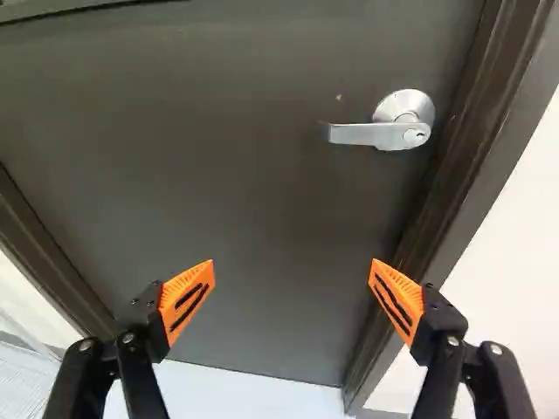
Input: Is the point at <131, 24> at less than 0.46 m from the camera? True or false?
Output: true
Input: Figure out whether the point at <314, 80> or the point at <222, 127> is nearer the camera.
Output: Going with the point at <314, 80>.
Input: Estimate the camera's range to the point at <435, 222>.
Output: Its depth is about 0.319 m.
Input: Depth-wise, which is further back, the point at <67, 362> or the point at <312, 238>?
Output: Farther: the point at <312, 238>
